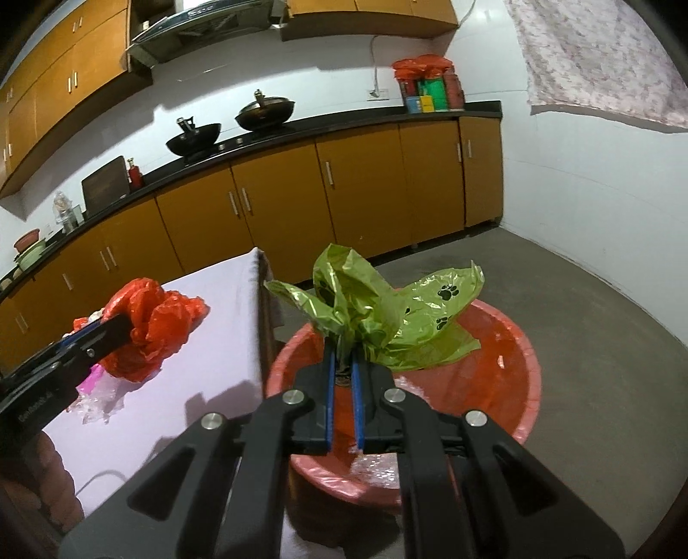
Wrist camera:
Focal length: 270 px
Operator: How far away from the viewer does the red basin at (x=516, y=387) sit, in inches? Answer in JSON.
Robot: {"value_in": 8.1}
Operator: Camera distance of the red bag at (x=151, y=327), in inches? Answer in JSON.
Robot: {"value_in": 5.0}
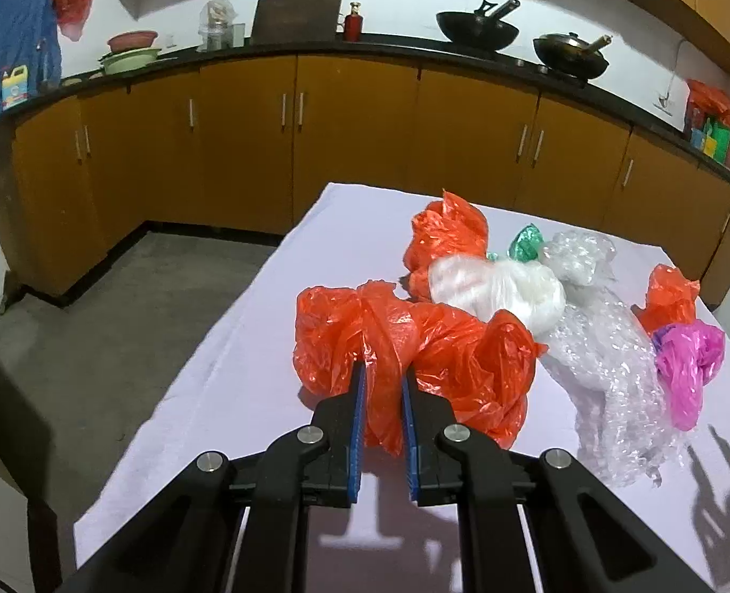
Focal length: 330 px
Operator: How far away from the viewer does the point at (x=585, y=215) sit, in inches? Answer in JSON.
Robot: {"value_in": 38.1}
Operator: Camera distance of the crumpled orange plastic bag at (x=454, y=363), in inches? Answer in JSON.
Robot: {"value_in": 4.8}
